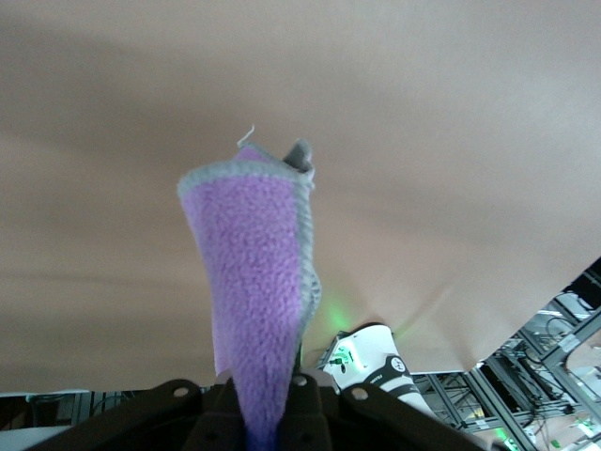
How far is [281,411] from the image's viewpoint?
96mm

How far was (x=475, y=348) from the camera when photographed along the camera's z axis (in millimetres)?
1245

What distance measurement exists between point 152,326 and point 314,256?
329mm

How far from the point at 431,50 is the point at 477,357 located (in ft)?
3.823

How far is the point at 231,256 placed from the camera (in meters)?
0.119

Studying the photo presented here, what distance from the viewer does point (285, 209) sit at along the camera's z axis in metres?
0.126

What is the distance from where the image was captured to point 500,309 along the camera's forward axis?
3.658 feet

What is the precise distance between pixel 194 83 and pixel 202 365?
61.0 cm

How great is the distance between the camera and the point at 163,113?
449 mm

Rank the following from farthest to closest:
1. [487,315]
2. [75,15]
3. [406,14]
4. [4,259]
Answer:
1. [487,315]
2. [4,259]
3. [406,14]
4. [75,15]

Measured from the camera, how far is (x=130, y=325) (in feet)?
2.157

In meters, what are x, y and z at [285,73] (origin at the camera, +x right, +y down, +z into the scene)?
(-0.022, -0.200, 0.465)

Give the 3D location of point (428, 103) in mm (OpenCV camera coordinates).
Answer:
(195, -195, 563)

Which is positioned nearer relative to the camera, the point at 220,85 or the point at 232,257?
the point at 232,257

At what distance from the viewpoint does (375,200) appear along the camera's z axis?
655 millimetres

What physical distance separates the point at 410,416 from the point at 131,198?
496mm

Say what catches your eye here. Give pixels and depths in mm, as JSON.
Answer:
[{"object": "towel", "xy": [255, 283], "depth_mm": 117}]

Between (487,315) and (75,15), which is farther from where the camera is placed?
(487,315)
